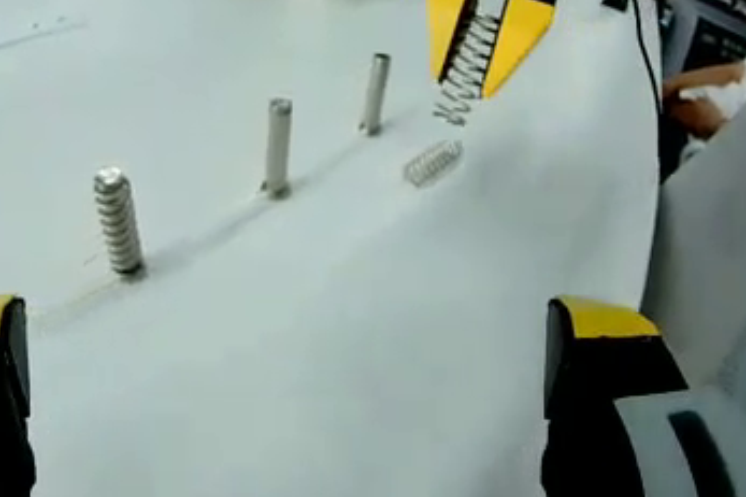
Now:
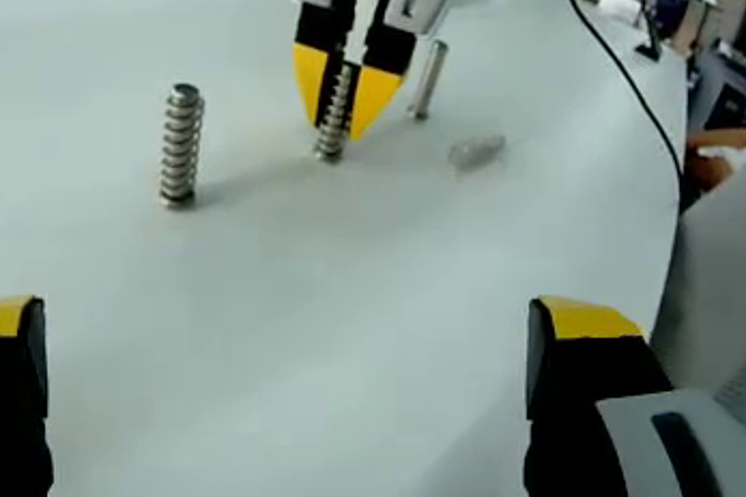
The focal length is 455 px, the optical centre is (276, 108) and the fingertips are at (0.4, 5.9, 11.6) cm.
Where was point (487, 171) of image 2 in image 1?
[447, 180]
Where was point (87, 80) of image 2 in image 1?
[39, 150]
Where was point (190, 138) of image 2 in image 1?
[125, 217]
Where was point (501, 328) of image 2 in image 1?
[485, 339]
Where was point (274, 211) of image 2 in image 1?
[225, 264]
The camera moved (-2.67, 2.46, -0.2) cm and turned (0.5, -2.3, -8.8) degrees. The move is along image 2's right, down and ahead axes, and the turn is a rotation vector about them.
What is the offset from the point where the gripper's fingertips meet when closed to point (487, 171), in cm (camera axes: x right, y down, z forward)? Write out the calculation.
Match in image 1: (447, 180)
Lens distortion: large, but it has little effect on this depth
With the camera's turn undone = (447, 180) rotated by (-0.5, 2.3, 8.8) degrees = (455, 212)
Disparity in y = 212 - 171 = 41 px
Pixels from centre = 212 - 108 = 104 px
Depth = (focal length * move down - pixels from centre * move ahead) / disparity = (455 * 2.46 - 104 * (-0.2)) / 41 = (1119.3 - (-20.8)) / 41 = 1140.1 / 41 = 27.8 cm
Right of the camera ~ 14.1 cm
Down from the camera ~ 4.2 cm
From the fingertips = (right, down, depth) - fingertips = (14.1, 4.2, 27.8) - (0.4, 5.9, 11.6) = (13.7, -1.7, 16.2) cm
Between the fingers? no
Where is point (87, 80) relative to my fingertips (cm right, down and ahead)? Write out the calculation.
Match in image 1: (39, 150)
Lens distortion: large, but it has little effect on this depth
With the camera's turn undone = (39, 150) rotated by (-0.5, 2.3, 8.8) degrees = (58, 118)
Disparity in y = 118 - 80 = 38 px
Pixels from centre = 118 - 108 = 10 px
Depth = (focal length * move down - pixels from centre * move ahead) / disparity = (455 * 2.46 - 10 * (-0.2)) / 38 = (1119.3 - (-2)) / 38 = 1121.3 / 38 = 29.5 cm
Right of the camera ~ -13.1 cm
Down from the camera ~ -1.9 cm
From the fingertips = (right, down, depth) - fingertips = (-13.1, -1.9, 29.5) - (0.4, 5.9, 11.6) = (-13.5, -7.8, 17.9) cm
Between the fingers? no
